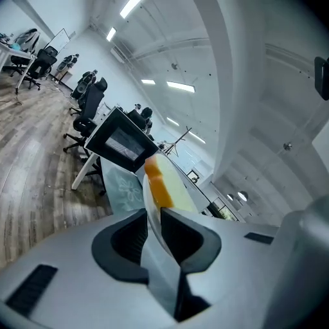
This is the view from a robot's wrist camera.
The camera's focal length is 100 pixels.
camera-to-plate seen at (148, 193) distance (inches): 4.5
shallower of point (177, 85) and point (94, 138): point (94, 138)
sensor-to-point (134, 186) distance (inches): 20.9
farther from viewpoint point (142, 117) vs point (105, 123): point (142, 117)
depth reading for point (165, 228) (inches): 3.9
